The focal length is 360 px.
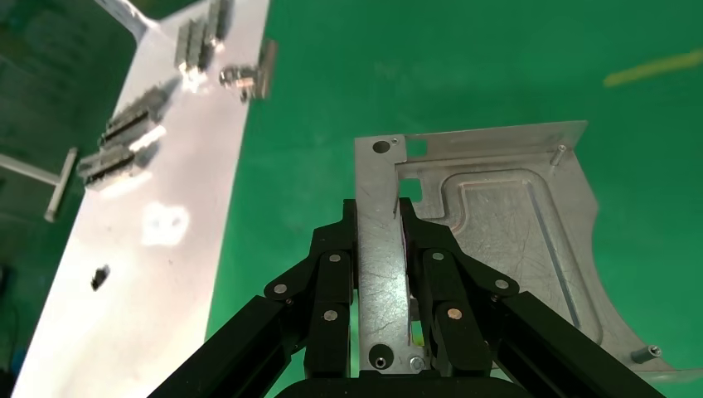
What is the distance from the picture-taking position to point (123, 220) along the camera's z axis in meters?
0.555

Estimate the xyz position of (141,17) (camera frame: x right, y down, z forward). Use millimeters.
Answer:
(-447, -394, 757)

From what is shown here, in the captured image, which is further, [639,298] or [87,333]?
[87,333]

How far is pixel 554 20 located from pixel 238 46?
0.488 m

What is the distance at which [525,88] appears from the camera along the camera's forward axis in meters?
0.238

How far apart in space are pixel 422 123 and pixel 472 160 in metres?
0.073

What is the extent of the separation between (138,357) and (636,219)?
52.5 cm

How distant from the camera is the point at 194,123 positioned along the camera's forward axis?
0.563 m

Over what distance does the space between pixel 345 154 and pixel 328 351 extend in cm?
20.1

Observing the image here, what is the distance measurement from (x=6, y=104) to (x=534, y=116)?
3.513 meters

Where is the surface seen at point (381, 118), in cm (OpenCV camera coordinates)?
(2.2, -6.5, 27.3)

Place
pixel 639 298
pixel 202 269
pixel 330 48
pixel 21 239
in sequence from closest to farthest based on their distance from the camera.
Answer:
1. pixel 639 298
2. pixel 330 48
3. pixel 202 269
4. pixel 21 239

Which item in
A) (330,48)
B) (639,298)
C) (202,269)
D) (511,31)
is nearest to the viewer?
(639,298)

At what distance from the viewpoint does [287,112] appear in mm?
317

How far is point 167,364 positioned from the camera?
0.422m

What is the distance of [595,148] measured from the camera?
0.683ft

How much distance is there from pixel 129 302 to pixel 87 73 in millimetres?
2900

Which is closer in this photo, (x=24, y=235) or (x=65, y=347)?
(x=65, y=347)

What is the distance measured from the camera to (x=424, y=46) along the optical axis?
0.289 meters

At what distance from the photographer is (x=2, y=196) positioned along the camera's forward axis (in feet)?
7.989

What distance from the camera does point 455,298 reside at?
3.93 inches

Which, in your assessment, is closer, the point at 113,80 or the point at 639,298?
the point at 639,298

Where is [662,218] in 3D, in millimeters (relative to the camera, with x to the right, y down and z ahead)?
(161, 8, 185)
